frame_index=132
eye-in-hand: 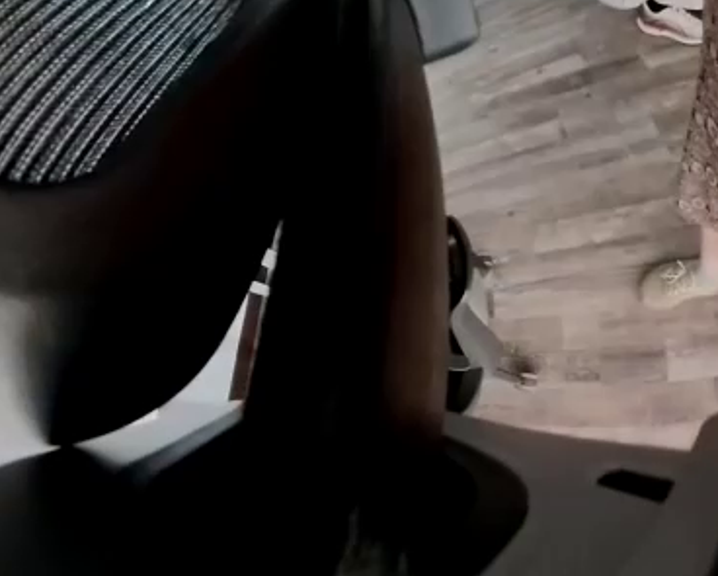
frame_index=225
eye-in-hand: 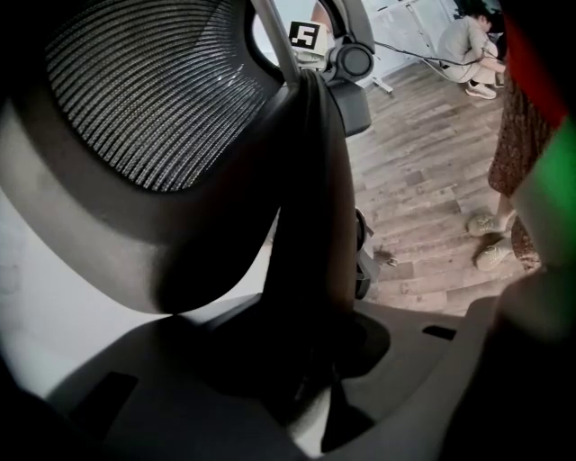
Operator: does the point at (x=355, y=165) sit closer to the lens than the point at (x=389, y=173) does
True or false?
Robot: false
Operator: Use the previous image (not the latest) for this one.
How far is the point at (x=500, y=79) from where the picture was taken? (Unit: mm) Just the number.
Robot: 1075
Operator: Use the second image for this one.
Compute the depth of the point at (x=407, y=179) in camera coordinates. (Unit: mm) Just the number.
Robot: 765
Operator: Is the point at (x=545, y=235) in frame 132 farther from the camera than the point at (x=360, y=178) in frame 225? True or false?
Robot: false
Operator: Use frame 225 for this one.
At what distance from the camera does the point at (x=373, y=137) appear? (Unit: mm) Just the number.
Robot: 1049
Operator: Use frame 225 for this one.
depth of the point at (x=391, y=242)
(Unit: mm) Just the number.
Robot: 773
